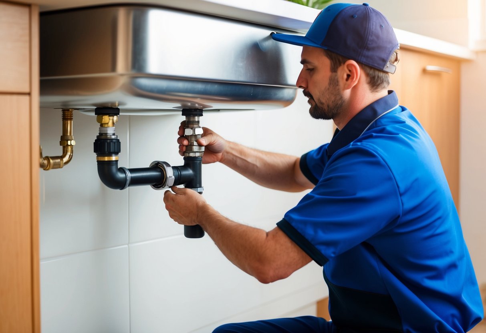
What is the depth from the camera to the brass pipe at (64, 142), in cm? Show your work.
Opposite edges: (62, 109), (61, 168)
Actual size across the view ≈ 10.8 cm
Size in the image = √((62 - 61)² + (168 - 109)²) = 59 px
Focal length ≈ 510 px
Depth = focal length · actual size / size in the image = 510 · 10.8 / 59 = 93.4 cm
